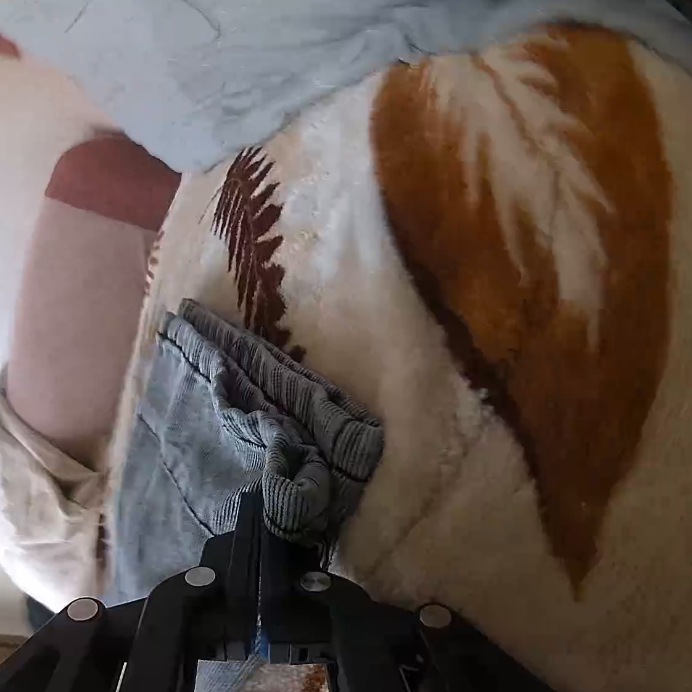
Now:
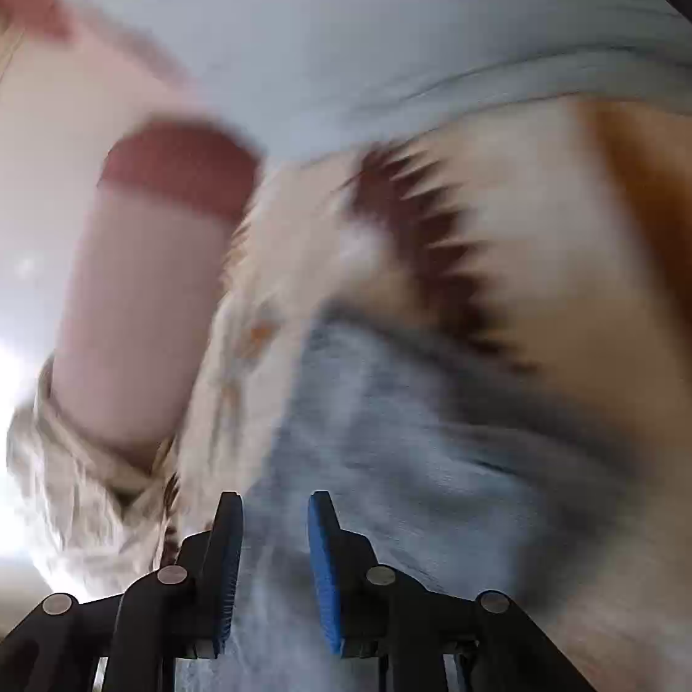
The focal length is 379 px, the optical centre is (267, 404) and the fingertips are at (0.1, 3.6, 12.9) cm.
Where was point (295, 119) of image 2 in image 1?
[180, 131]
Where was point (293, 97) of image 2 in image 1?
[171, 111]
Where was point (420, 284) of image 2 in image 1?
[247, 276]
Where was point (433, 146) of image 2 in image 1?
[275, 144]
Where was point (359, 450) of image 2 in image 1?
[179, 429]
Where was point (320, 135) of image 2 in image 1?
[203, 144]
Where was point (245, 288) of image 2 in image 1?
[155, 292]
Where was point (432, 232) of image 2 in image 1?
[261, 228]
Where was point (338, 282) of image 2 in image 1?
[199, 283]
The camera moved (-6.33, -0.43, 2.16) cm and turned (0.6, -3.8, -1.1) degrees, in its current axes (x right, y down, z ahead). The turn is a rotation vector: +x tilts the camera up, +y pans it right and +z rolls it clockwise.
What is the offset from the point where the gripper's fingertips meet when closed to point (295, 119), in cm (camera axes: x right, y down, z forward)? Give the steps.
In image 1: (180, 131)
Lens distortion: too large to triangulate
Depth ~ 20.4 cm
Right of the camera ~ 1.9 cm
Down from the camera ~ -19.4 cm
From the fingertips = (right, down, depth) - fingertips = (1.9, -19.4, 20.4) - (0.1, 3.6, 12.9) = (1.8, -23.0, 7.5) cm
Between the fingers? no
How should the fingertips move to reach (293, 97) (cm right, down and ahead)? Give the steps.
In image 1: (171, 111)
Lens distortion: too large to triangulate
Depth ~ 18.0 cm
Right of the camera ~ 1.6 cm
Down from the camera ~ -19.4 cm
From the fingertips = (right, down, depth) - fingertips = (1.6, -19.4, 18.0) - (0.1, 3.6, 12.9) = (1.5, -23.0, 5.1) cm
Between the fingers? no
